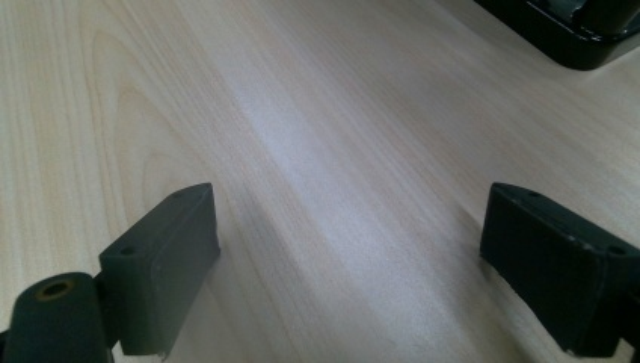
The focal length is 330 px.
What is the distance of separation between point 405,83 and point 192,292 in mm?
110

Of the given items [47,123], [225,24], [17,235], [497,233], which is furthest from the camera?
[225,24]

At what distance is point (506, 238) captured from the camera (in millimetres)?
80

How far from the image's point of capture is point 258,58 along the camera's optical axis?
0.471 ft

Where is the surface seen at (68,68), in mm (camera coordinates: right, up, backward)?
(-109, 49, -142)

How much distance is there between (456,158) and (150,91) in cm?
12.4

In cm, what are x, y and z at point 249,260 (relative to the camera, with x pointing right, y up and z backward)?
(-2.1, -2.4, -10.1)

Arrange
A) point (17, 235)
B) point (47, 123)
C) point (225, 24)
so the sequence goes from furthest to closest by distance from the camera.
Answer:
point (225, 24) → point (47, 123) → point (17, 235)

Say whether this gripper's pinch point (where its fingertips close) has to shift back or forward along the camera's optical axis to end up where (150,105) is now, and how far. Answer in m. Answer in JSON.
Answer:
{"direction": "forward", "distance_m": 0.019}

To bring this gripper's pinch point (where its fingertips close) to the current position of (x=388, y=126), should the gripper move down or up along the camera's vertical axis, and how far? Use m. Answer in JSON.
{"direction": "up", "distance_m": 0.027}

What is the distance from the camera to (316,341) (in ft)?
0.293

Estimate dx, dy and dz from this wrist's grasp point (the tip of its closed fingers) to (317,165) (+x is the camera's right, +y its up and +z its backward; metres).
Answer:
(-0.009, 0.012, -0.004)

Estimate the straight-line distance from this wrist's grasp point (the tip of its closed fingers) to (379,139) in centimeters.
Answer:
2.7

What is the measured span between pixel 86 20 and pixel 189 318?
0.504 ft

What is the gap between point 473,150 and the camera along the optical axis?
0.118 metres

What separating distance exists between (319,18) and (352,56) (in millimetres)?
30

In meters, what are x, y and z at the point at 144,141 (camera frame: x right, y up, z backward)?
(-0.066, 0.015, -0.123)

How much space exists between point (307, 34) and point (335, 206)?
3.43 inches

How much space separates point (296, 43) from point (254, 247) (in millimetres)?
95

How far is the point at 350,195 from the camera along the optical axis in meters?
0.111

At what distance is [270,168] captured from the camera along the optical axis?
116 millimetres

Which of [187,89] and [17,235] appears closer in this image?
[17,235]

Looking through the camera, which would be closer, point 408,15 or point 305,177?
point 305,177

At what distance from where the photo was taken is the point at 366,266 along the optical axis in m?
0.099

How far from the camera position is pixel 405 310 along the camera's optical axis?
93 mm

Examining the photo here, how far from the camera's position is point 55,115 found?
129 mm

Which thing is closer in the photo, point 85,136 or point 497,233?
point 497,233
